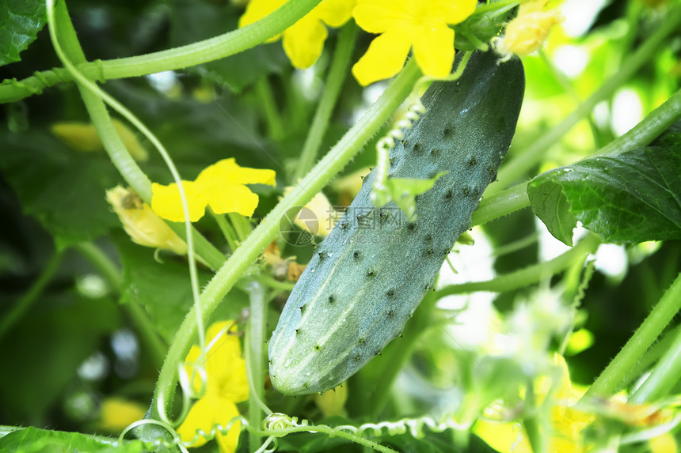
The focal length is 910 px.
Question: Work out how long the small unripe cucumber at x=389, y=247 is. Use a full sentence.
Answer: Tip to tip, the small unripe cucumber at x=389, y=247 measures about 11.2cm.

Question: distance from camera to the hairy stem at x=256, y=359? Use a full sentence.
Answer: The distance between the lens and the hairy stem at x=256, y=359 is 28.4cm.

